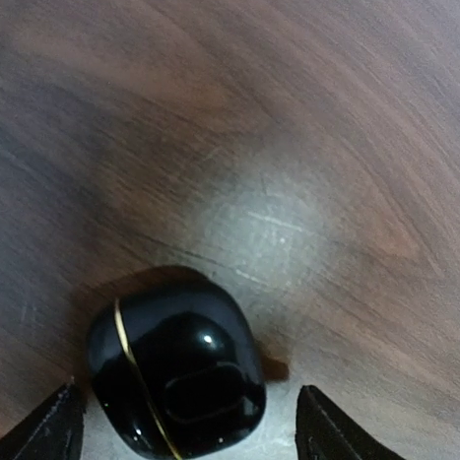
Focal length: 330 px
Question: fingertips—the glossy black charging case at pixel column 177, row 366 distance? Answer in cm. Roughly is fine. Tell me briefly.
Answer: Around 3 cm, I'd say.

